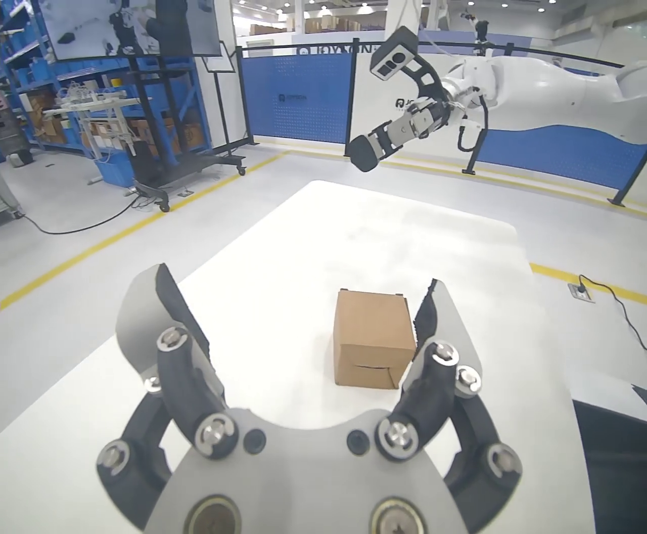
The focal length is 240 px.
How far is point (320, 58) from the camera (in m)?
2.61
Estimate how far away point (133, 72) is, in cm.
168.3
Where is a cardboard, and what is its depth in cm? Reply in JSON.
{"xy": [374, 342], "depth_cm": 24.5}
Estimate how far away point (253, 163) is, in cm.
291.9
